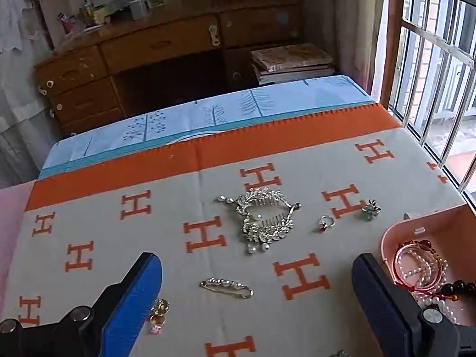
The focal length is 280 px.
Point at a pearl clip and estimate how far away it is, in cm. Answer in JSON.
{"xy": [226, 288], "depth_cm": 27.2}
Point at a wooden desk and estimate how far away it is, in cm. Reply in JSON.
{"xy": [163, 46], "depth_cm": 99.1}
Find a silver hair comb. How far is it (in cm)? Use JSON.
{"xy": [262, 218], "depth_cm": 32.8}
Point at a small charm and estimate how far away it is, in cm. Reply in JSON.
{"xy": [159, 312], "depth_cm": 25.5}
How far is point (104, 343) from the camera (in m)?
0.062
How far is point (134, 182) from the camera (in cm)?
39.3
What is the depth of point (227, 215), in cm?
33.6
